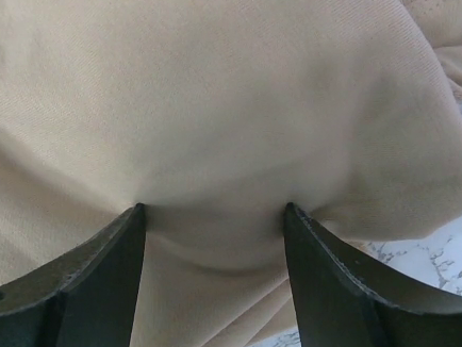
(1) how far from the tan cloth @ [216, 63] are the gripper tips right now
Measure in metres.
Solution: 0.056
